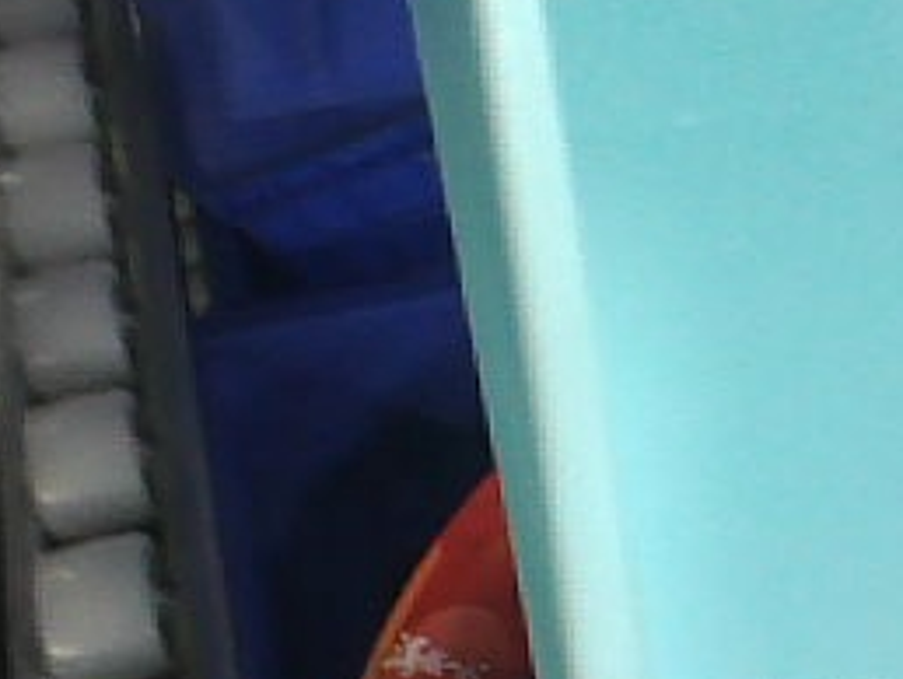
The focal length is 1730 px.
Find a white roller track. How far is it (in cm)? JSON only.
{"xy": [71, 502], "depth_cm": 39.7}
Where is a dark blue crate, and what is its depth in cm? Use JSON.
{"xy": [281, 82], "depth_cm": 46.1}
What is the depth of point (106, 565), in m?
0.389
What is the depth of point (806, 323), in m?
0.221
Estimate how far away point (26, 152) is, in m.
0.456
